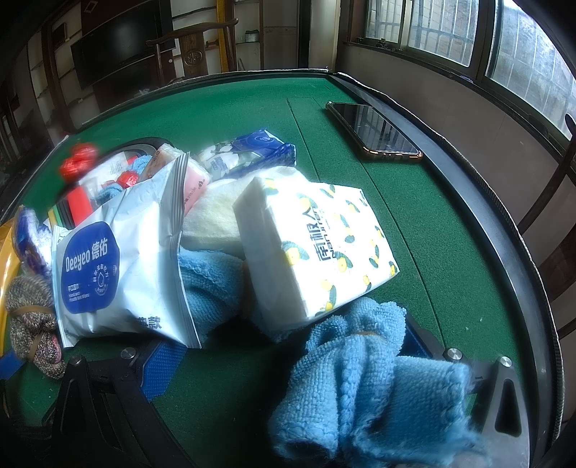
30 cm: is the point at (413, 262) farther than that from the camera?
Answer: nope
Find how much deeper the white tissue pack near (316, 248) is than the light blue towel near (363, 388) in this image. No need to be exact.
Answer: approx. 3 cm
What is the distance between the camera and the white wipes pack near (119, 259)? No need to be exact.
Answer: approx. 8 cm
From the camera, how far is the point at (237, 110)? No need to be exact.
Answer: approx. 29 cm
